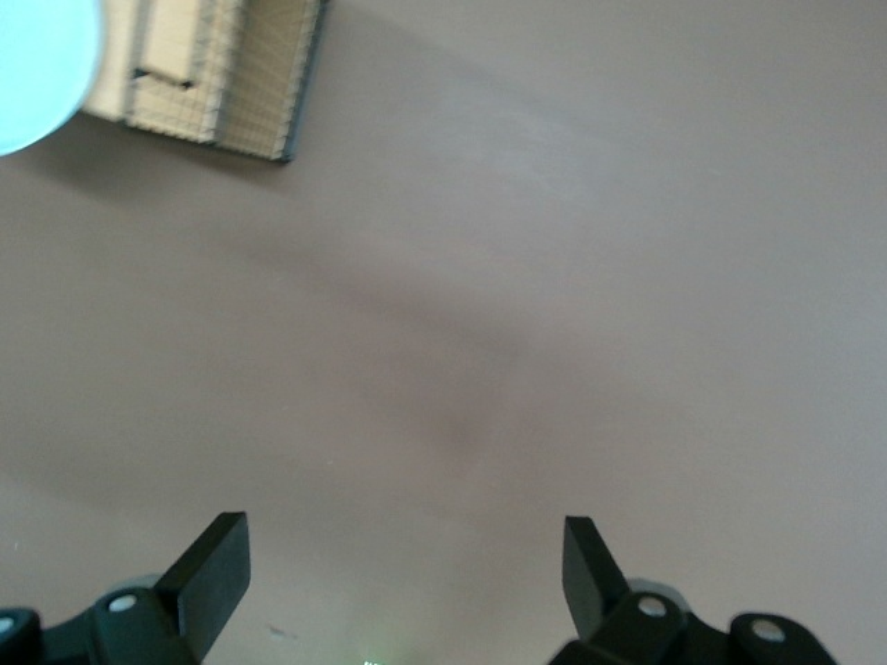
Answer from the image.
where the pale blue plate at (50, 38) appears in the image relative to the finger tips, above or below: above
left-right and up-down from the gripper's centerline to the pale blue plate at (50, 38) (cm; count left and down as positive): (+23.5, -22.4)
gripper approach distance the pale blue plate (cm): 19.8
